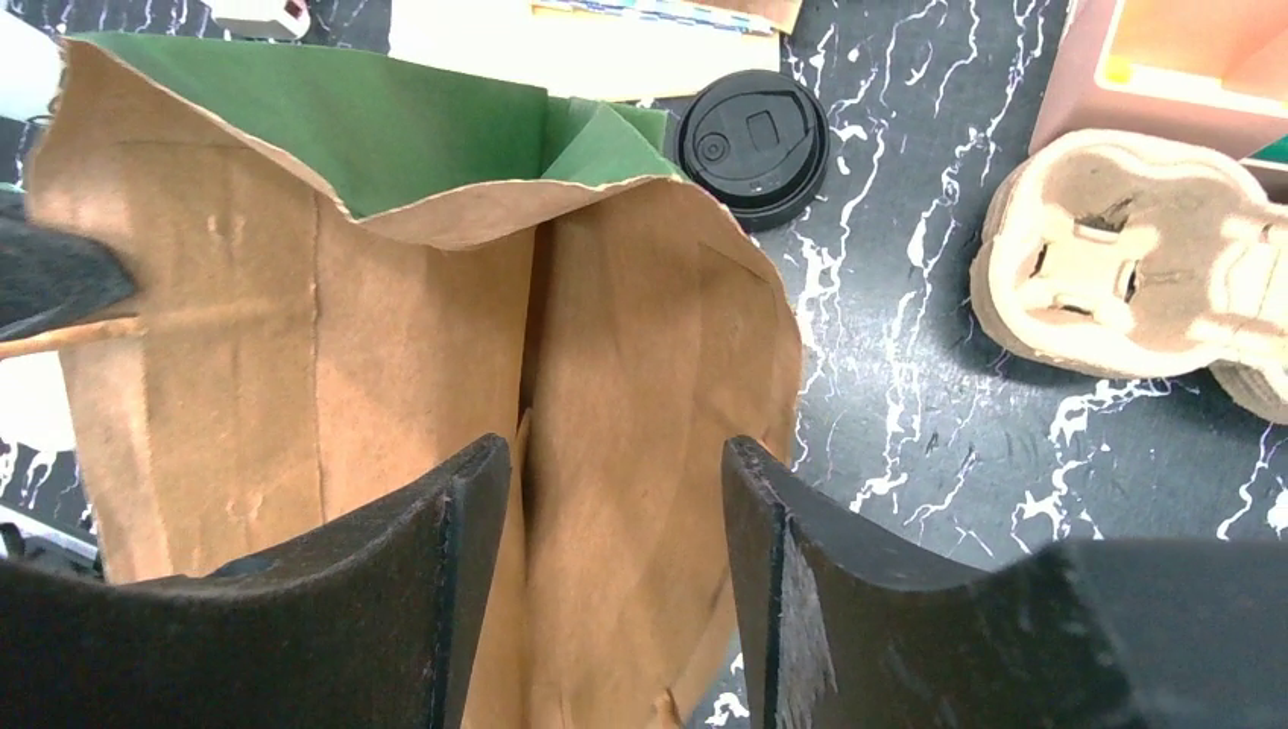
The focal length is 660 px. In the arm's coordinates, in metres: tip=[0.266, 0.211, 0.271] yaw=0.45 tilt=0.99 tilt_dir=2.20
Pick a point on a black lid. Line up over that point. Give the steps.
Black lid: pixel (754, 122)
Going straight down, the gripper lands at: (736, 439)
Error right in the image ≈ 0.018 m
Error up in the image ≈ 0.177 m
Image right, in the arm's axes = (cos(yaw), sin(yaw)) = (cos(0.45), sin(0.45)) = (0.900, 0.435)
Image up, in the arm's axes = (-sin(yaw), cos(yaw)) = (-0.435, 0.900)
Move = error right * image right + error up * image up = 0.018 * (0.900, 0.435) + 0.177 * (-0.435, 0.900) = (-0.061, 0.167) m
New position = tip + move = (0.266, 0.211) + (-0.061, 0.167) = (0.205, 0.378) m
Distance to move = sqrt((-0.061)^2 + 0.167^2) = 0.178 m
Lined up before the move (within 0.02 m)? 0.178 >= 0.02, so no
